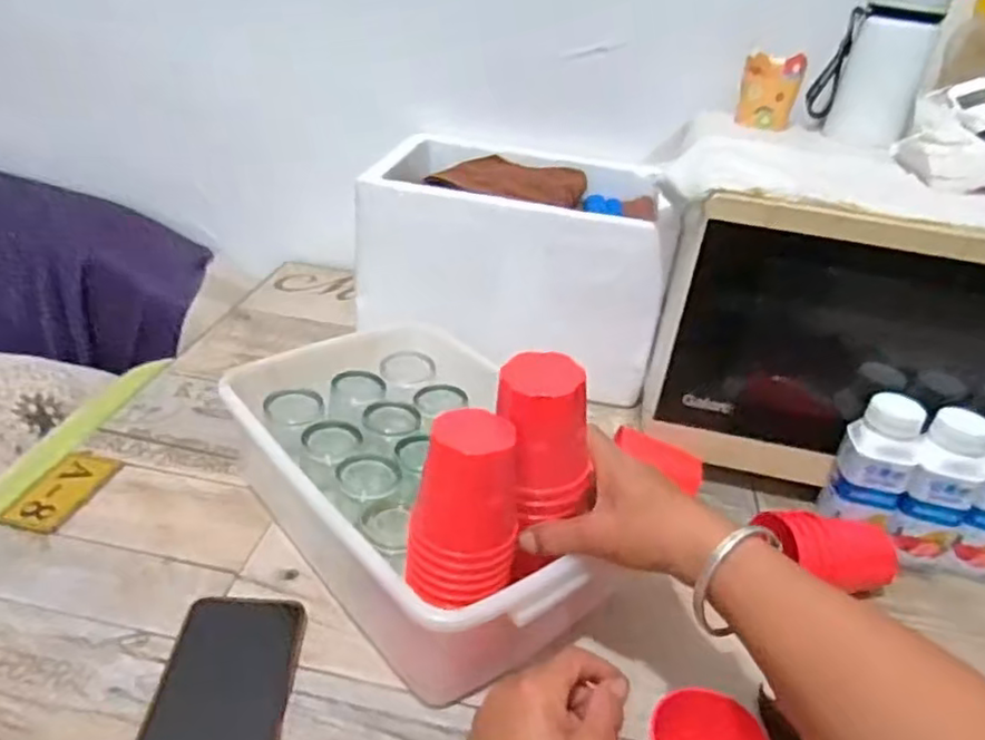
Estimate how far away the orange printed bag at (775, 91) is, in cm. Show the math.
Endpoints: (776, 56), (764, 129)
True size ≈ 7.4 cm
Size in pixels = sqrt((776 - 764)^2 + (129 - 56)^2) = 74 px
Focal length ≈ 720 px
Depth = focal length * true size / size in pixels = 720 * 7.4 / 74 = 72.0 cm
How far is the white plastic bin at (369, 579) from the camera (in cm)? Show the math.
Endpoints: (320, 341), (514, 668)
True size ≈ 29.4 cm
Size in pixels = sqrt((514 - 320)^2 + (668 - 341)^2) = 380 px
Depth = focal length * true size / size in pixels = 720 * 29.4 / 380 = 55.7 cm
